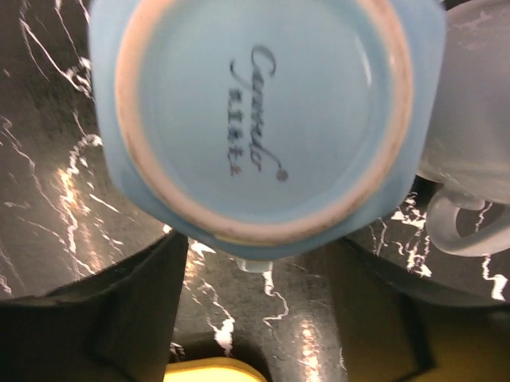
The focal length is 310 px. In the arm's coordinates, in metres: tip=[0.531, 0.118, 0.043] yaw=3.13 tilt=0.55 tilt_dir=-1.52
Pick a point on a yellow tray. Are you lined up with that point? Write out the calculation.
Yellow tray: at (209, 369)
Going straight down, the gripper lands at: (257, 211)
Gap right in the image ≈ -0.033 m
Gap up in the image ≈ -0.111 m
Image right, in the arm's axes = (cos(yaw), sin(yaw)) = (cos(3.13), sin(3.13)) = (-1.000, 0.012)
Image up, in the arm's axes = (-sin(yaw), cos(yaw)) = (-0.012, -1.000)
Move = gap right * image right + gap up * image up = -0.033 * (-1.000, 0.012) + (-0.111) * (-0.012, -1.000) = (0.034, 0.111) m
New position = tip + move = (0.531, 0.118) + (0.034, 0.111) = (0.565, 0.229) m
Distance to move = sqrt(0.034^2 + 0.111^2) = 0.116 m
Lined up (within 0.02 m)? 0.116 >= 0.02, so no
